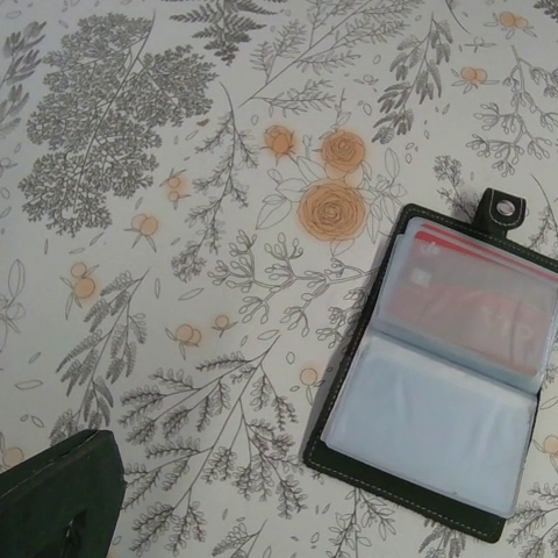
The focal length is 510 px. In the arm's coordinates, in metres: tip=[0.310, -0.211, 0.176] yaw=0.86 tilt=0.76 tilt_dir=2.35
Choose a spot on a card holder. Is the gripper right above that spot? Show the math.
Card holder: at (420, 436)
Spot straight below the gripper: (335, 452)
Error right in the image ≈ 0.042 m
Error up in the image ≈ 0.006 m
Image right, in the arm's axes = (cos(yaw), sin(yaw)) = (cos(0.86), sin(0.86)) = (0.652, 0.758)
Image up, in the arm's axes = (-sin(yaw), cos(yaw)) = (-0.758, 0.652)
Move = error right * image right + error up * image up = 0.042 * (0.652, 0.758) + 0.006 * (-0.758, 0.652) = (0.023, 0.036) m
Target = tip + move = (0.310, -0.211) + (0.023, 0.036) = (0.333, -0.175) m
Distance to move = sqrt(0.023^2 + 0.036^2) = 0.043 m
Lined up (within 0.02 m)? 0.043 >= 0.02, so no
